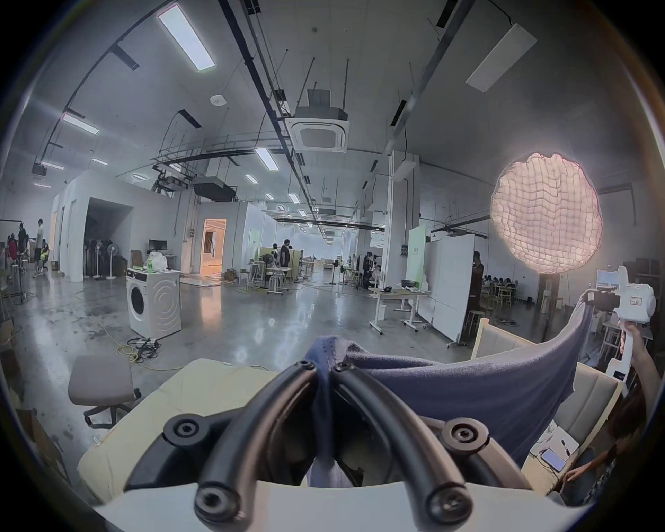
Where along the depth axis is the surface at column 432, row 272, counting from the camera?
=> 3907 millimeters
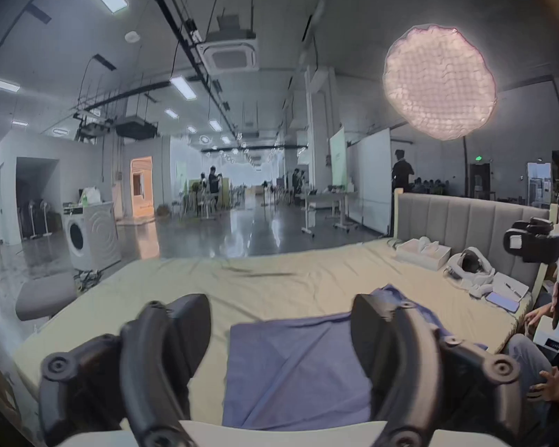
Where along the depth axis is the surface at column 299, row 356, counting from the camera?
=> 446 millimeters
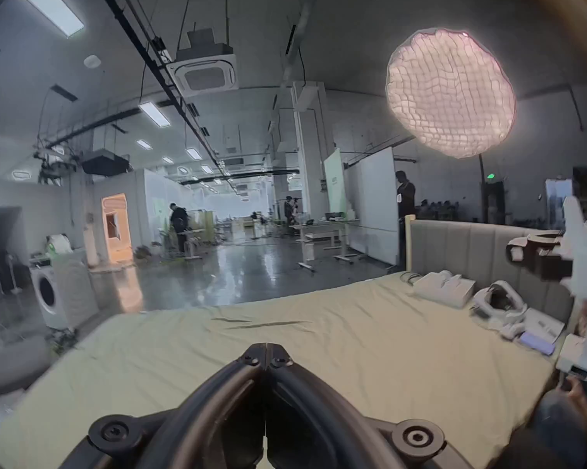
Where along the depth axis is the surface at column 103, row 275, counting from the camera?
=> 4224 millimeters
